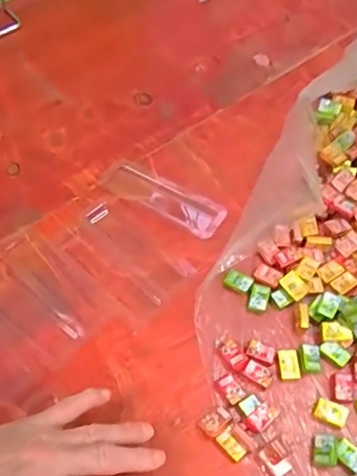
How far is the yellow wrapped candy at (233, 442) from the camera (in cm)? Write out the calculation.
Edge pixels: (223, 430), (245, 456)
True size ≈ 2.7 cm
Apparent size = √((245 - 223)² + (456 - 430)²) = 34 px
Focal length ≈ 480 px
Depth = focal length · true size / apparent size = 480 · 2.7 / 34 = 38.1 cm
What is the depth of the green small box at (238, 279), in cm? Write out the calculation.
Edge pixels: (224, 275), (251, 288)
True size ≈ 2.8 cm
Apparent size = √((251 - 224)² + (288 - 275)²) = 30 px
Depth = focal length · true size / apparent size = 480 · 2.8 / 30 = 44.8 cm
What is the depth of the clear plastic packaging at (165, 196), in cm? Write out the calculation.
Edge pixels: (109, 170), (219, 226)
True size ≈ 13.2 cm
Apparent size = √((219 - 109)² + (226 - 170)²) = 123 px
Depth = focal length · true size / apparent size = 480 · 13.2 / 123 = 51.5 cm
